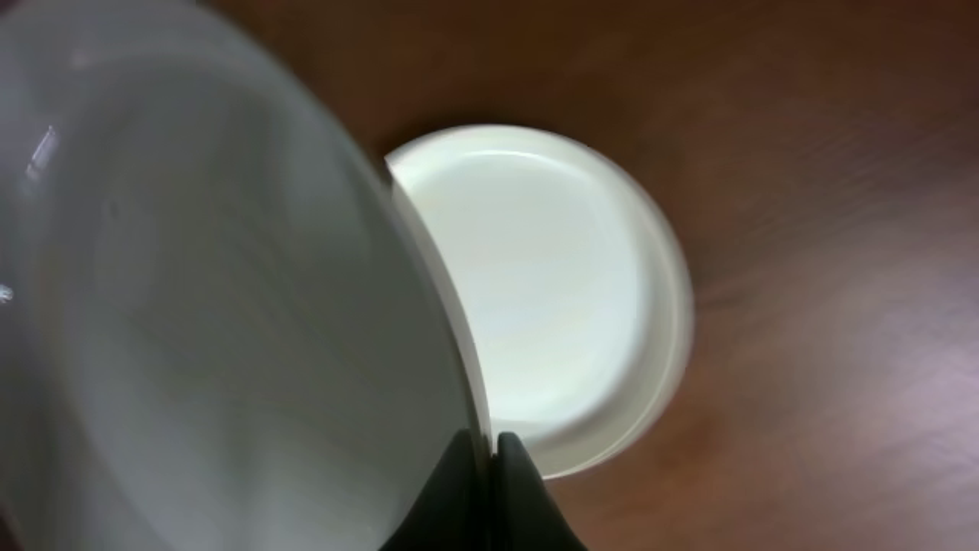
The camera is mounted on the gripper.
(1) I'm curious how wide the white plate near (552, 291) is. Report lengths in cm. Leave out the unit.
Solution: 11.7
